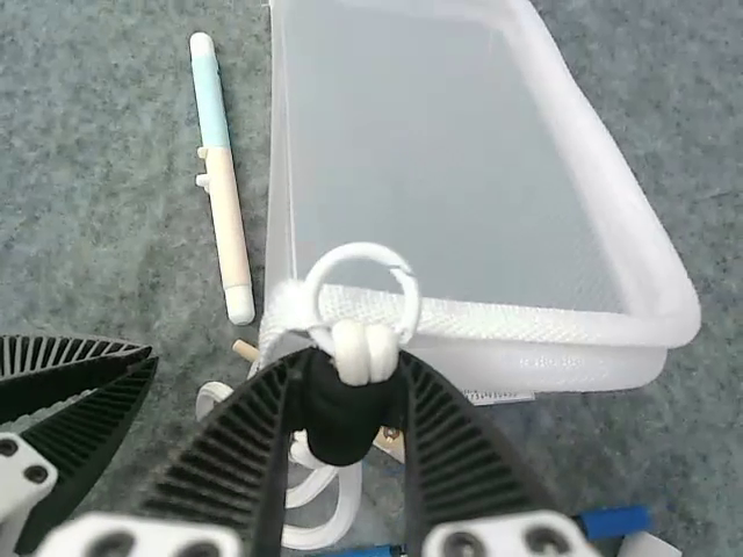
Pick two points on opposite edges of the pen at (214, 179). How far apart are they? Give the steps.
Physical size ≈ 2.0 cm
Edge pixels: (196, 182), (235, 176)
Apparent size = √((235 − 196)² + (182 − 176)²) = 39 px
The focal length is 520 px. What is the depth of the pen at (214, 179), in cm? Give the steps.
Distance = focal length × physical size ÷ apparent size = 520 × 2.0 ÷ 39 = 26.7 cm
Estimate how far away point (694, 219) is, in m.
0.294
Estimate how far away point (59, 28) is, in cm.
29.4
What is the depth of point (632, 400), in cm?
25.8
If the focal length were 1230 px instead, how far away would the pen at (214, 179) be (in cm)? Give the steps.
Distance = focal length × physical size ÷ apparent size = 1230 × 2.0 ÷ 39 = 63.1 cm
